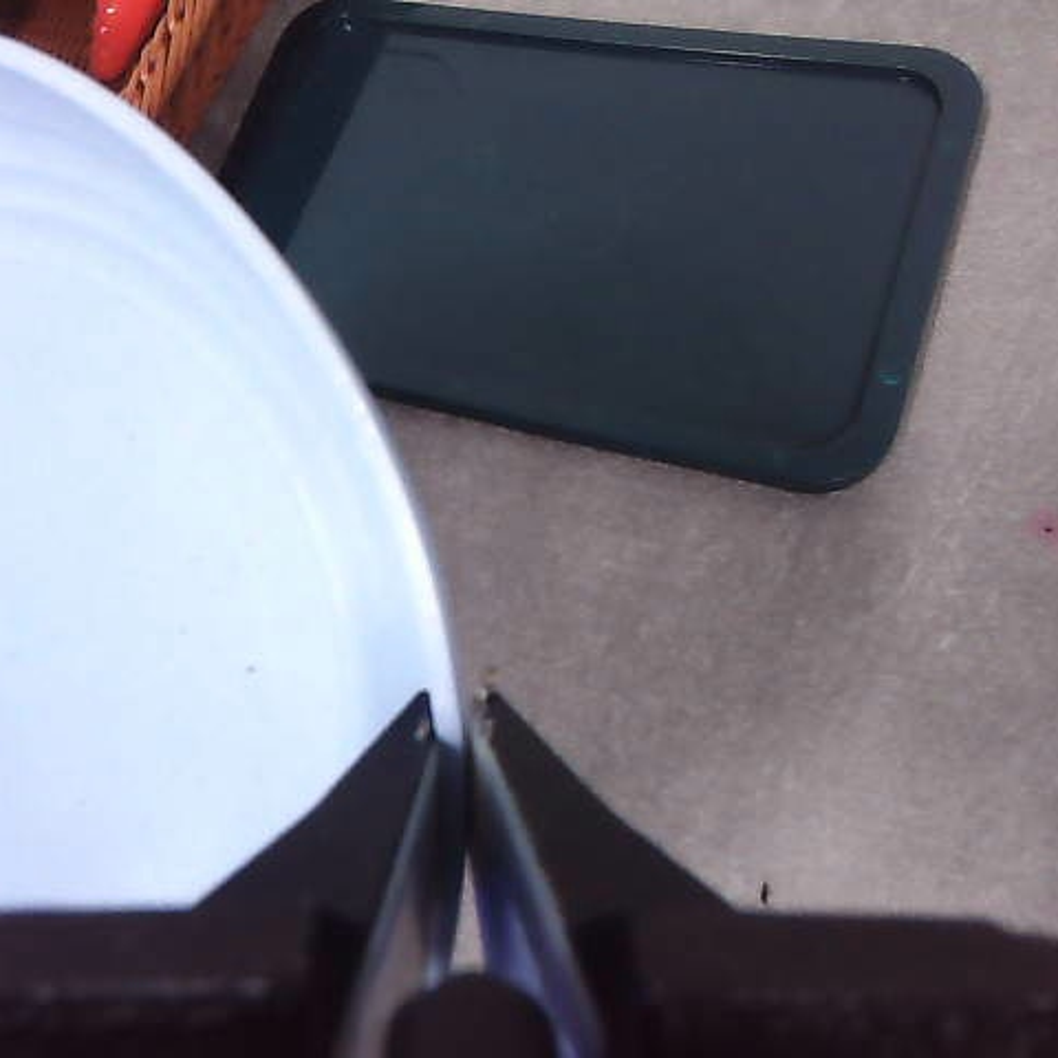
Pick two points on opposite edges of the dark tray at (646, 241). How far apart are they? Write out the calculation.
True size ≈ 26.8 cm
Opposite edges: (241, 133), (934, 284)
Size in pixels = sqrt((934 - 241)^2 + (284 - 133)^2) = 709 px
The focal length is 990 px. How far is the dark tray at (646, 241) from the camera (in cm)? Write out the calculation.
Distance from the camera = focal length * true size / size in pixels = 990 * 26.8 / 709 = 37.4 cm
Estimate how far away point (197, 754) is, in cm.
16.5
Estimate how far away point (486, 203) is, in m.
0.366
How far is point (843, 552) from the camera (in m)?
0.301
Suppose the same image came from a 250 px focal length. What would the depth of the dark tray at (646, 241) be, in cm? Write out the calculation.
Distance from the camera = focal length * true size / size in pixels = 250 * 26.8 / 709 = 9.4 cm
